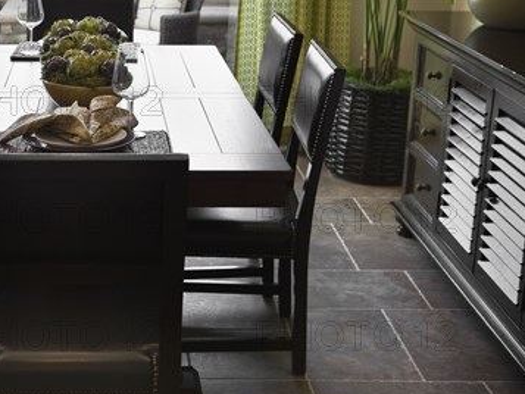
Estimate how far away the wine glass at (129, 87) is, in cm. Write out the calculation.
Opposite edges: (132, 41), (132, 123)
Real size ≈ 20.0 cm
Size in pixels = 123 - 41 = 82 px
Focal length ≈ 1060 px
Depth = focal length · real size / size in pixels = 1060 · 20.0 / 82 = 258.5 cm
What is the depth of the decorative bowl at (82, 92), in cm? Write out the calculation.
Opposite edges: (44, 87), (114, 94)
Real size ≈ 18.5 cm
Size in pixels = √((114 - 44)² + (94 - 87)²) = 70 px
Depth = focal length · real size / size in pixels = 1060 · 18.5 / 70 = 280.1 cm
